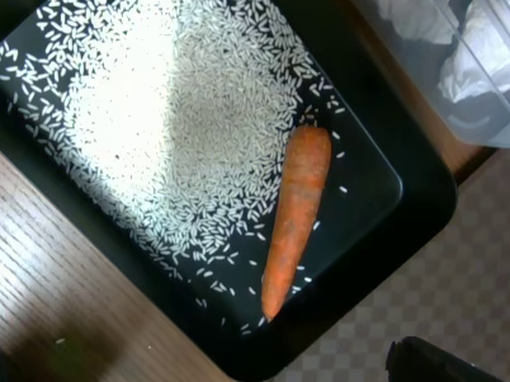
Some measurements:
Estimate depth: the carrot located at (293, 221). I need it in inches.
About 10 inches
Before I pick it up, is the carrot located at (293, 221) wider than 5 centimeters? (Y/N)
N
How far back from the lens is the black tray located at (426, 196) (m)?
About 0.27 meters
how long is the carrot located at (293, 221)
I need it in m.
About 0.12 meters
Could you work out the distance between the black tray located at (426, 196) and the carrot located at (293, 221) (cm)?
About 9 centimeters
